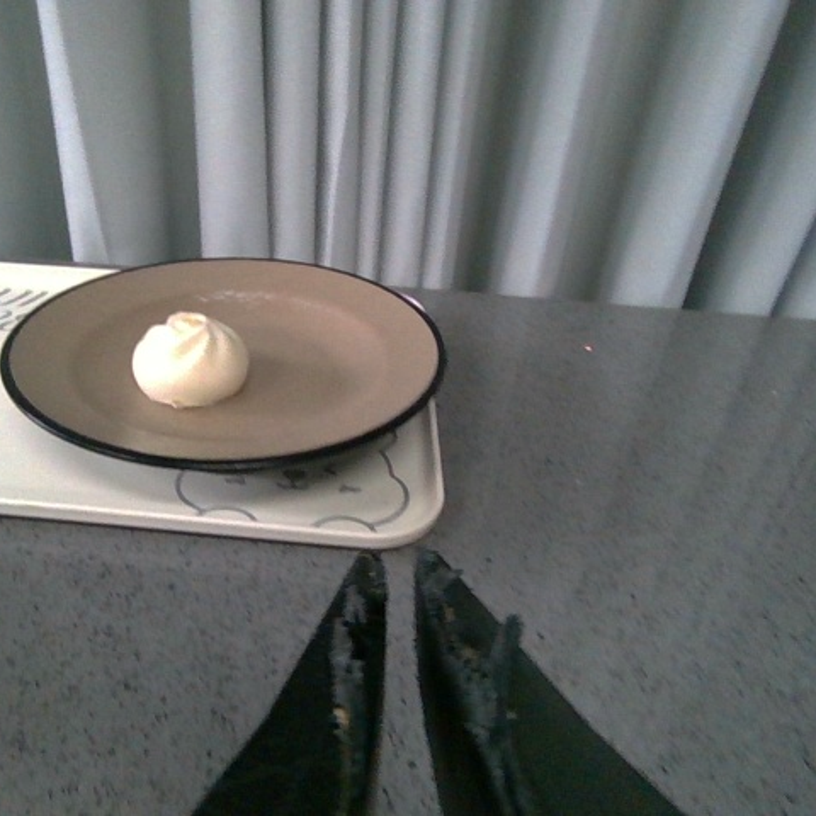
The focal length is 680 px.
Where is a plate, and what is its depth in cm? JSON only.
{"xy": [345, 356], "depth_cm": 39.8}
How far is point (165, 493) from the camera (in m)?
0.324
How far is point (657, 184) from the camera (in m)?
0.530
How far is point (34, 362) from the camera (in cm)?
33.7
